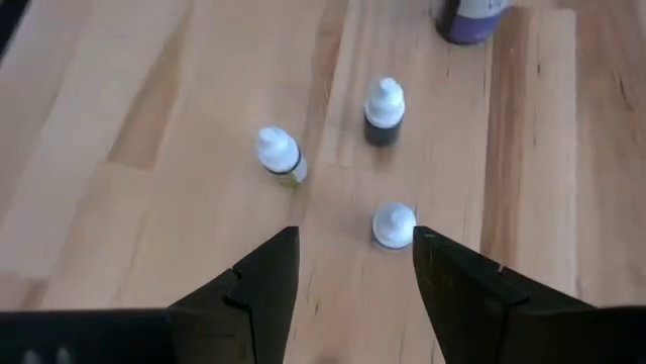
> Is the gripper to the right of the round whitish cap @ x=385, y=107? (Y/N)
N
> In the picture, is the small white-capped bottle @ x=281, y=158 further left or further right than the round whitish cap @ x=385, y=107?
left
> After a forward step of 3 cm, would the gripper's fingertips sit short of the round whitish cap @ x=385, y=107? (Y/N)
Y
